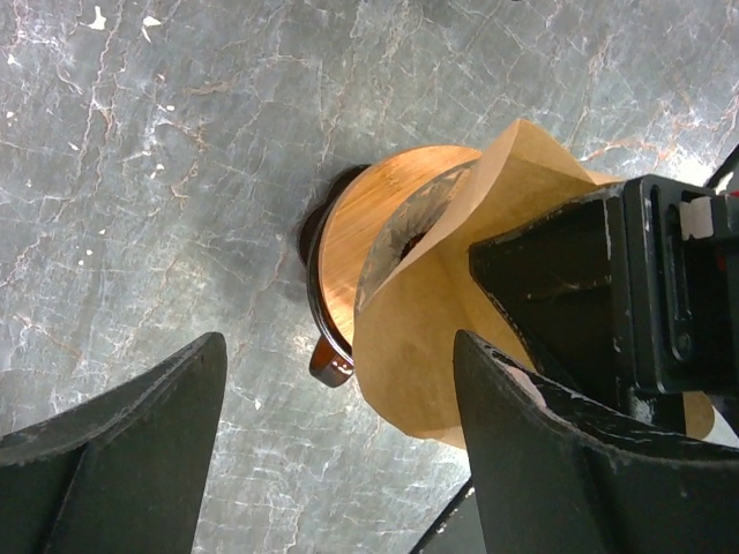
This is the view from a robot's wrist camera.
Is it more than 10 centimetres from the camera to the spot at column 144, row 43?
a. No b. Yes

b

Need depth of the spot at column 716, row 326 from the camera.
a. 12.5 centimetres b. 25.0 centimetres

a

how far the spot at column 716, row 326 from the spot at column 165, row 133
a. 57.6 centimetres b. 38.1 centimetres c. 25.2 centimetres d. 16.7 centimetres

c

